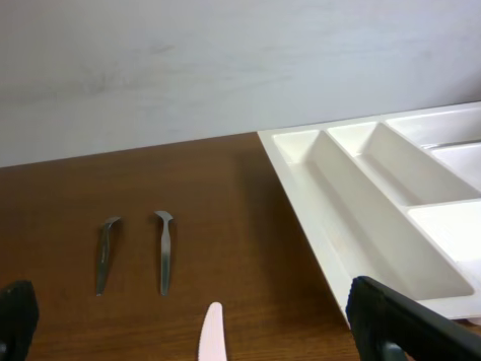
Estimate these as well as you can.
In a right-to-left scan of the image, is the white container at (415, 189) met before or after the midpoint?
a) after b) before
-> b
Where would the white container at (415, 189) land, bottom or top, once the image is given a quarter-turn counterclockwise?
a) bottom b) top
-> b
